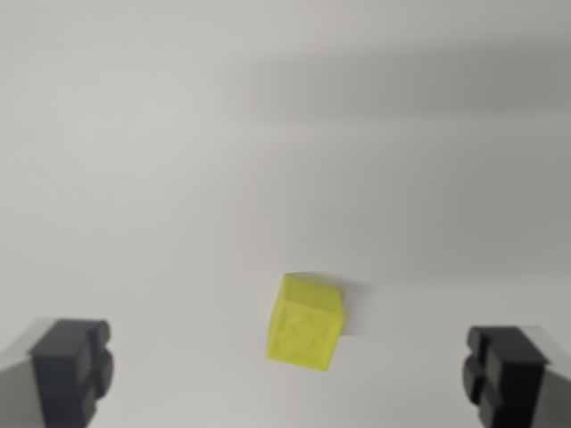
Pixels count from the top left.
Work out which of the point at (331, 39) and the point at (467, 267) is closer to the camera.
the point at (331, 39)
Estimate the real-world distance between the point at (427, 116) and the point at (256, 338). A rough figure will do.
about 0.26 meters
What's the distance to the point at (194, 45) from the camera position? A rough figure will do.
about 0.36 meters
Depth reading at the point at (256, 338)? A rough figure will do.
about 0.44 meters
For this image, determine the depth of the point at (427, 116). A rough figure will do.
about 0.38 meters
